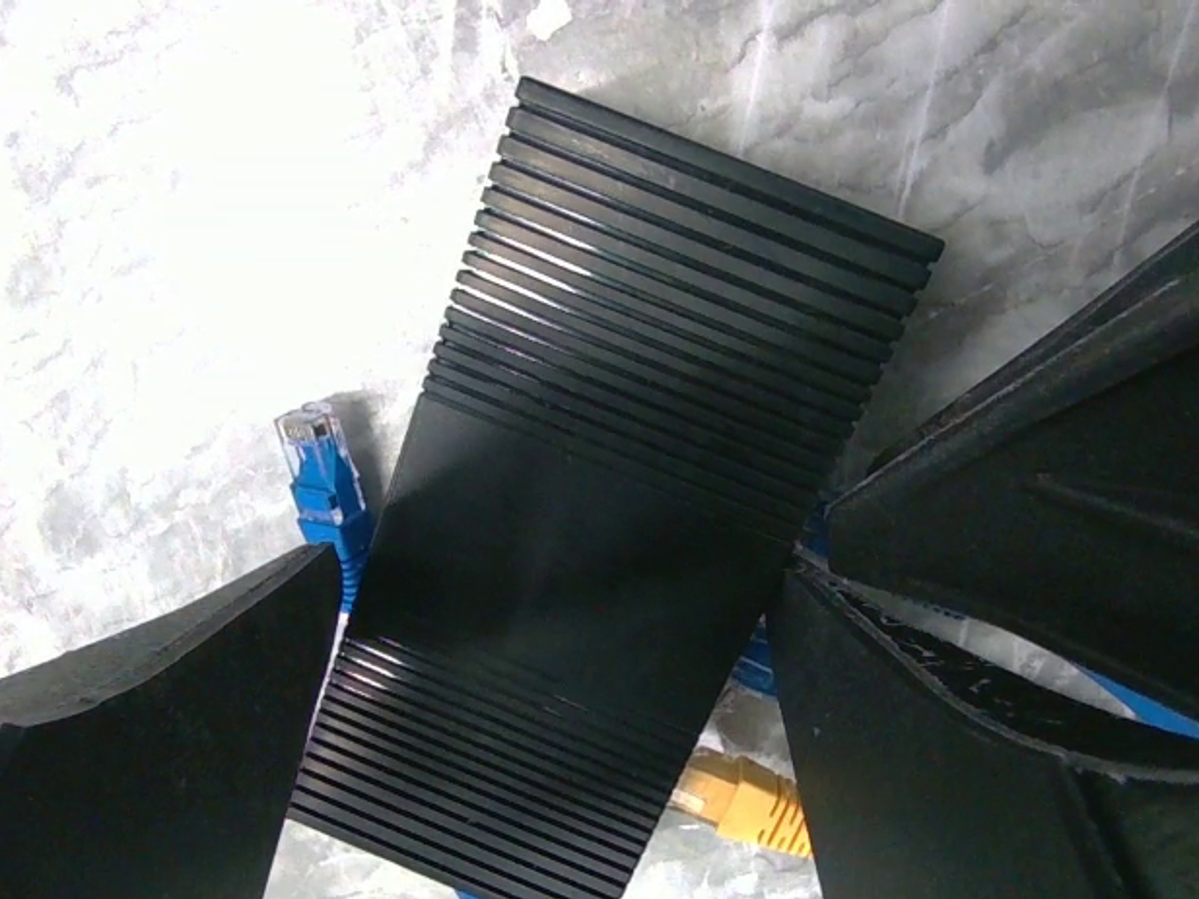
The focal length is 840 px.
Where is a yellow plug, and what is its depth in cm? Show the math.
Position in the image: (731, 795)
Edges: (738, 839), (756, 764)
Span in the image = √((756 − 738)² + (839 − 764)²) = 77 px
Physical span ≈ 1.5 cm
Depth = focal length × physical span / span in the image = 840 × 1.5 / 77 = 16.4 cm
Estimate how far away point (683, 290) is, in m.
0.124
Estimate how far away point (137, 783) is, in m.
0.084
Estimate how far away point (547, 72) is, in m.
0.144
